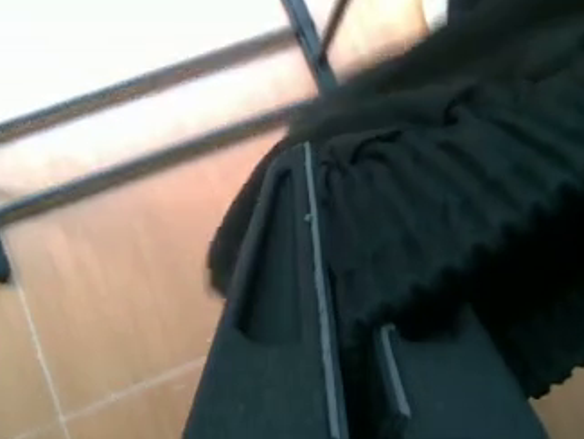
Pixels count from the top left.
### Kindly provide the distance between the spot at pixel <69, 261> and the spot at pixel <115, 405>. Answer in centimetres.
28.2cm

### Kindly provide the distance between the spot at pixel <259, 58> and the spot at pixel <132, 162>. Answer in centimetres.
34.6cm

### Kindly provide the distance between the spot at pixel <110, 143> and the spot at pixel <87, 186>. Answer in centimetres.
9.8cm

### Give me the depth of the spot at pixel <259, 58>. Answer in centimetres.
123.6cm

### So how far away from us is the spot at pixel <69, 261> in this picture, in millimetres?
1123mm

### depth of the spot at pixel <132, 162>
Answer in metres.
1.163m

